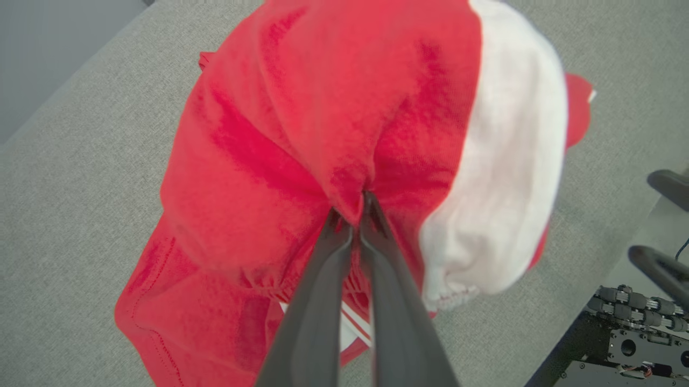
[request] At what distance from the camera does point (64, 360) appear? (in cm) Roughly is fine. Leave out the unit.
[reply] 19
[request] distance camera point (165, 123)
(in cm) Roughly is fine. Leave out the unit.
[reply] 22
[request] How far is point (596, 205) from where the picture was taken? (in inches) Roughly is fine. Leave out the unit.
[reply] 8
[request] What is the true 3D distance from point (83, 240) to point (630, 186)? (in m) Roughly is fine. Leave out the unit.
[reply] 0.46
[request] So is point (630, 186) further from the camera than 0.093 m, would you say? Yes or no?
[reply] yes
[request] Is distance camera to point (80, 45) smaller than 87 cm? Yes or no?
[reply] yes
